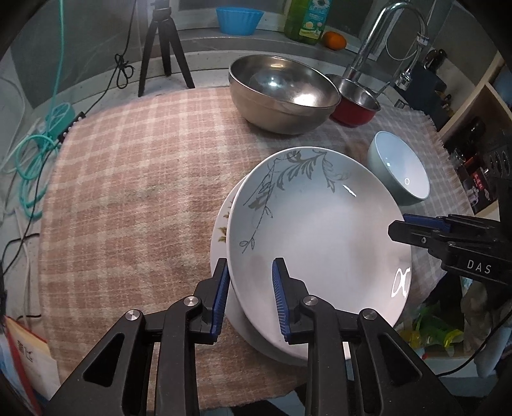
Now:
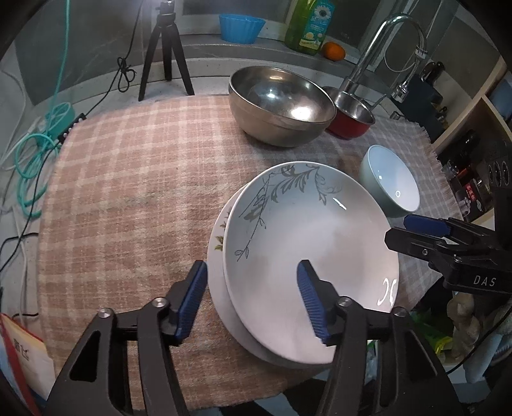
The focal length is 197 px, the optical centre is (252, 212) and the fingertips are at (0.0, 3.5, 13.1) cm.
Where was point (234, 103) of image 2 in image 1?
[235, 92]
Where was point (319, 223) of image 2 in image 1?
[328, 212]
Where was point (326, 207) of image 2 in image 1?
[335, 194]
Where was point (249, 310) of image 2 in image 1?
[255, 306]
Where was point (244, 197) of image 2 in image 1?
[248, 185]
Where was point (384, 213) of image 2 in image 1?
[395, 200]
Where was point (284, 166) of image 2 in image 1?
[290, 151]
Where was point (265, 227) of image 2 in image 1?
[272, 216]
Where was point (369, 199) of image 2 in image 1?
[379, 186]
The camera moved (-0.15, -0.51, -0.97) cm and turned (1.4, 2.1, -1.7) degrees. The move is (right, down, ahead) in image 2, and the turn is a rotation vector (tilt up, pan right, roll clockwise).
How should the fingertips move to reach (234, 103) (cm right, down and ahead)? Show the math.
Match in image 1: (235, 92)
Lens distortion: too large to triangulate
Depth by eye ~ 20.0 cm
Right of the camera ~ -2.1 cm
Down from the camera ~ -12.5 cm
From the fingertips = (right, down, depth) - fingertips = (-2.1, -12.5, 20.0) - (0.0, 3.5, 13.1) = (-2.1, -16.0, 6.9) cm
Between the fingers? no
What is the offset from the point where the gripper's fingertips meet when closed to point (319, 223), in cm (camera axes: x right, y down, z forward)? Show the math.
Match in image 1: (328, 212)
Lens distortion: small
With the camera's turn undone = (328, 212) rotated by (-1.4, -2.1, 1.7) degrees = (320, 219)
Parallax in y = 219 - 223 = -4 px, too small to triangulate
Depth by eye ~ 19.0 cm
Right of the camera ~ 6.7 cm
Down from the camera ~ 1.1 cm
From the fingertips = (right, down, depth) - fingertips = (6.7, 1.1, 19.0) - (0.0, 3.5, 13.1) = (6.7, -2.4, 5.9) cm
Between the fingers? no
